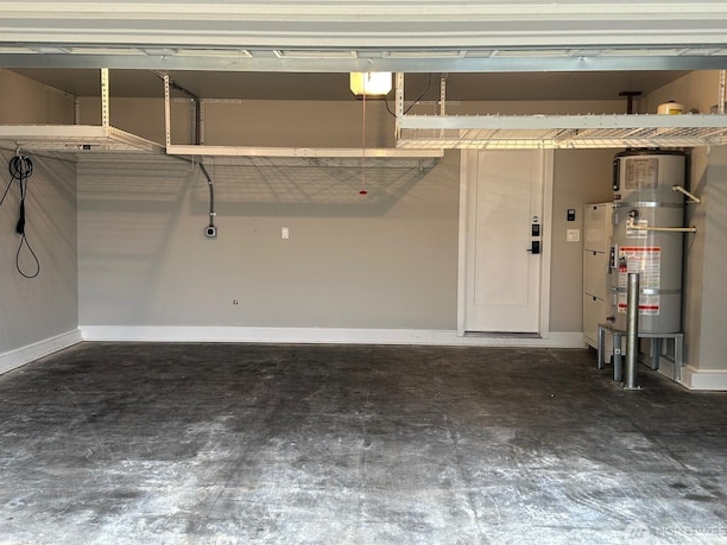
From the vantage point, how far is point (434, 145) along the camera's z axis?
445 centimetres

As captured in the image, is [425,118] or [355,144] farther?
[355,144]

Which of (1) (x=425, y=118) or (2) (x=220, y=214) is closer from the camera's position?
(1) (x=425, y=118)

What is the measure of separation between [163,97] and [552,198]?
437 cm

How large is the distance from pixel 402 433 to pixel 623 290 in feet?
8.32

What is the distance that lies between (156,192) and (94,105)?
1.16 metres

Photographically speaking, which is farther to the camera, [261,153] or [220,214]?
[220,214]

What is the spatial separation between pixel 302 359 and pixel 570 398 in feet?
8.22

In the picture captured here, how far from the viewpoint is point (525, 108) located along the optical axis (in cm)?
603

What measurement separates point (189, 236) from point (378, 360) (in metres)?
2.56

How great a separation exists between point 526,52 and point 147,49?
146 cm

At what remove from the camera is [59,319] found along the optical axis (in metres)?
6.01

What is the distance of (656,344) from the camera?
5.04m

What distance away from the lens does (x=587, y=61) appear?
2244mm

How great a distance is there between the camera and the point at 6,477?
2.90 meters

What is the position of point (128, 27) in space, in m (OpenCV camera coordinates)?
(-0.82, -0.86, 1.99)

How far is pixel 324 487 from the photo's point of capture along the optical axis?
2822mm

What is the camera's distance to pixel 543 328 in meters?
6.21

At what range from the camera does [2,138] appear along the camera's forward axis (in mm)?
4487

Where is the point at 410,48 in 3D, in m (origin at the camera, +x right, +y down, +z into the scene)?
(0.18, -0.85, 2.13)

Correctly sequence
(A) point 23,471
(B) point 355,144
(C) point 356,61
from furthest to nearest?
(B) point 355,144, (A) point 23,471, (C) point 356,61

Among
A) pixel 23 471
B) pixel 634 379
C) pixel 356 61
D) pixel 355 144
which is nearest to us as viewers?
pixel 356 61

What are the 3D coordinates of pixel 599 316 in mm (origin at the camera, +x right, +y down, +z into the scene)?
(2294, 427, 5504)
